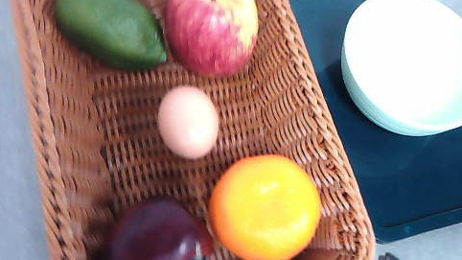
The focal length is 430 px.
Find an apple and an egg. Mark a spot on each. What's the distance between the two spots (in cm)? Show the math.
Apple: pixel (211, 12), depth ≈ 31.2 cm
Egg: pixel (187, 118), depth ≈ 31.3 cm
Difference in the image plane ≈ 7.7 cm
Depth difference = 31.3 - 31.2 = 0.1 cm
Straight-line distance = sqrt(difference in the image plane^2 + depth difference^2) = sqrt(7.7^2 + 0.1^2) = 7.7 cm
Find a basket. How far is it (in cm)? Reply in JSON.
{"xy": [104, 159], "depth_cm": 32.7}
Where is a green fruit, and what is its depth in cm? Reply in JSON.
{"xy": [108, 24], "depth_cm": 31.2}
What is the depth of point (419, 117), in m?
0.412
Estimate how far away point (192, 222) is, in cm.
27.4
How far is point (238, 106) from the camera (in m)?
0.373
